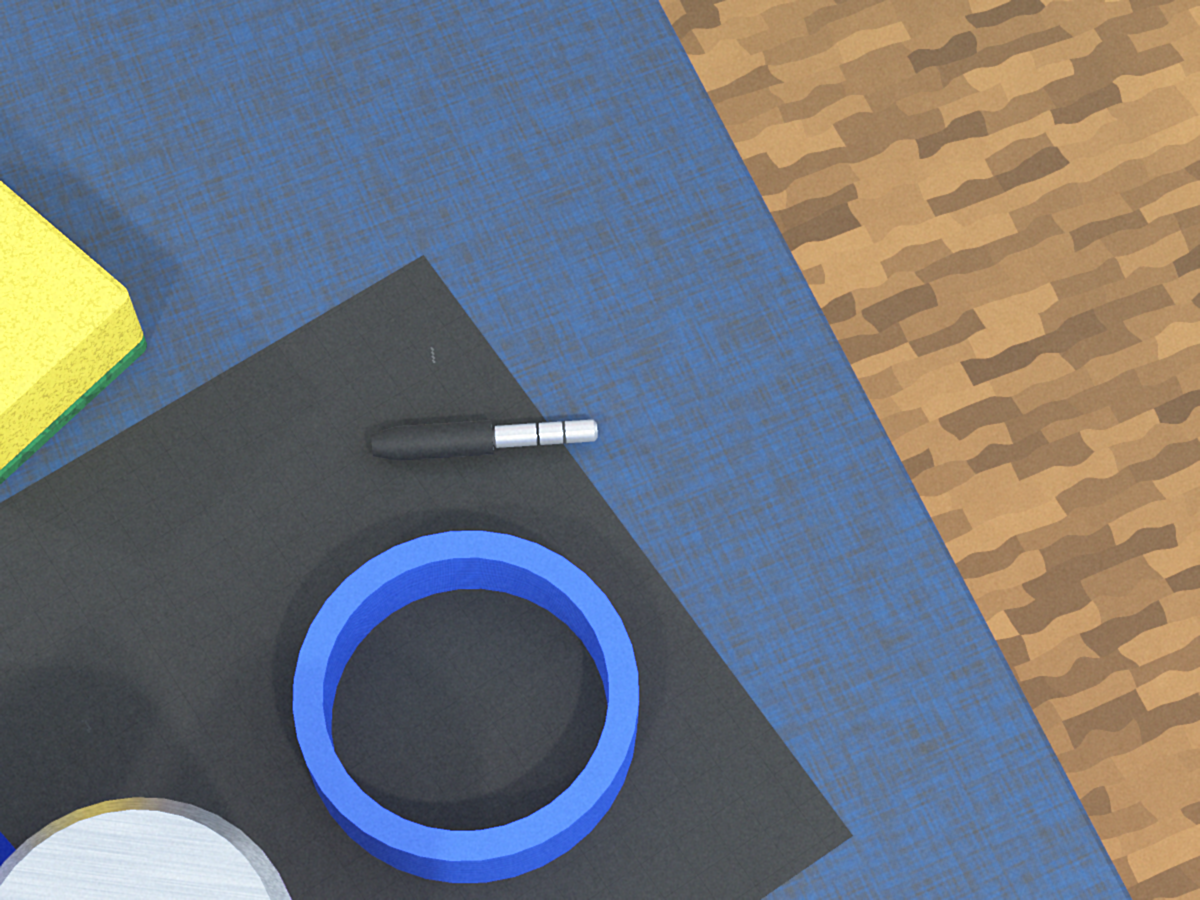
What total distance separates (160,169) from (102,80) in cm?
3.8

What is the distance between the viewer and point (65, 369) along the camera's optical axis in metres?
0.66

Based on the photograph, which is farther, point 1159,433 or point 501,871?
point 1159,433

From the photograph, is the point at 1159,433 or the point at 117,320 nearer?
the point at 117,320

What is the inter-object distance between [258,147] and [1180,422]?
0.88m

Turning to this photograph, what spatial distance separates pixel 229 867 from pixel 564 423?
19.9 centimetres

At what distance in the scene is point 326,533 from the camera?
26.51 inches

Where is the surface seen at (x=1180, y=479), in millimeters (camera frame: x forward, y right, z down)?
(1452, 355, 18)

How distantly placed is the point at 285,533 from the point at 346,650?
43 mm

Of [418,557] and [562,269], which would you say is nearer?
[418,557]

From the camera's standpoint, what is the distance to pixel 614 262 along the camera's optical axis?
2.328 ft

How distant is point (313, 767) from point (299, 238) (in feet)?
0.57

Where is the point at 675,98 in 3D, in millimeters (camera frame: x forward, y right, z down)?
(733, 23, -108)

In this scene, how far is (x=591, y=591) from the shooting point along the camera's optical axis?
641mm

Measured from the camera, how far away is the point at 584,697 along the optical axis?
2.146 feet

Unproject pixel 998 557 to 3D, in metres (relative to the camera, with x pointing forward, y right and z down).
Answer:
(1.430, 0.240, 0.065)

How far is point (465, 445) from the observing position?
0.68m

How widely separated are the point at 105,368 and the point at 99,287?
0.03 m

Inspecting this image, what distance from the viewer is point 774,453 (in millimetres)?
685

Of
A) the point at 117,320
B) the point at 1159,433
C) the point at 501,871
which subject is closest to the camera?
the point at 501,871

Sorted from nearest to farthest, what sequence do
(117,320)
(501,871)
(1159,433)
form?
(501,871)
(117,320)
(1159,433)

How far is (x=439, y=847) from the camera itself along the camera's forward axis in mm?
612

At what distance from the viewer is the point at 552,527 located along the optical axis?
0.67 meters
